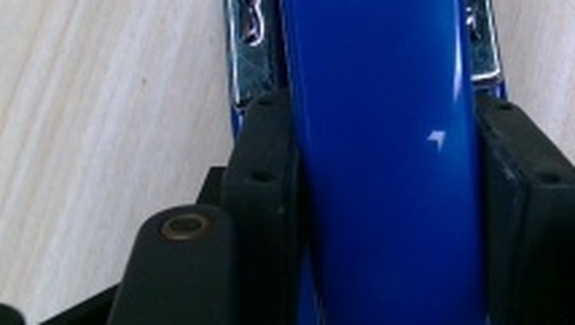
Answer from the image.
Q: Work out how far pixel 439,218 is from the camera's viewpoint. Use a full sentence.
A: The estimated depth of pixel 439,218 from the camera is 0.082 m.
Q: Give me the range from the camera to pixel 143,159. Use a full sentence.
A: Looking through the camera, pixel 143,159 is about 0.134 m away.
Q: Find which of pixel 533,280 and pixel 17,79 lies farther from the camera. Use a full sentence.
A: Comparing how far pixel 533,280 and pixel 17,79 are from the camera, the farther is pixel 17,79.
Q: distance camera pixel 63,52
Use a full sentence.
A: Looking through the camera, pixel 63,52 is about 0.141 m away.
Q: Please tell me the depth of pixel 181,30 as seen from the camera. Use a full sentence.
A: Pixel 181,30 appears at a camera distance of 0.138 m.
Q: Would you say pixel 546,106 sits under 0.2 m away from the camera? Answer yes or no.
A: Yes.
